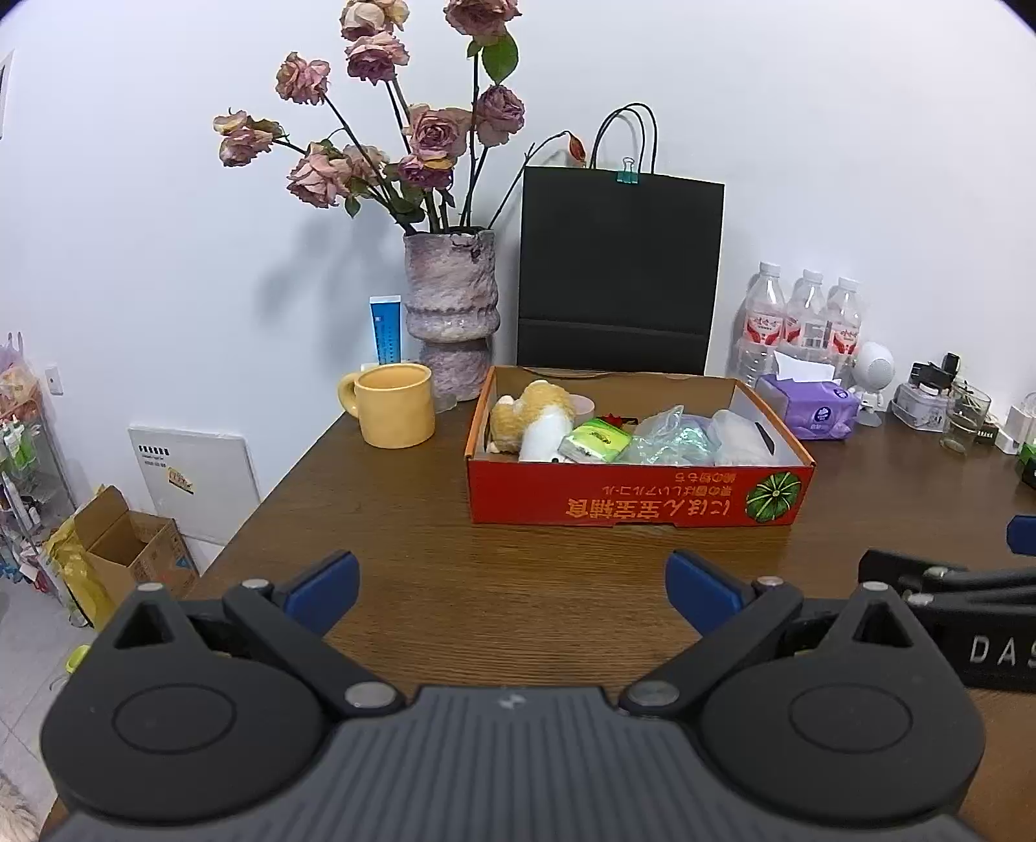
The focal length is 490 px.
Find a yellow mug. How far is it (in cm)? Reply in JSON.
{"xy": [392, 405], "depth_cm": 54.2}
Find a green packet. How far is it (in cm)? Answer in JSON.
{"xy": [596, 441], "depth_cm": 44.8}
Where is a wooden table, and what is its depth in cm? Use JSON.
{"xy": [454, 570], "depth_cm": 38.7}
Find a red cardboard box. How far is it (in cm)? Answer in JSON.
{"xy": [638, 502], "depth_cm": 41.9}
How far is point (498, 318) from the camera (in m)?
0.666
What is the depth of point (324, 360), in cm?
81.2
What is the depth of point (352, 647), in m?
0.309
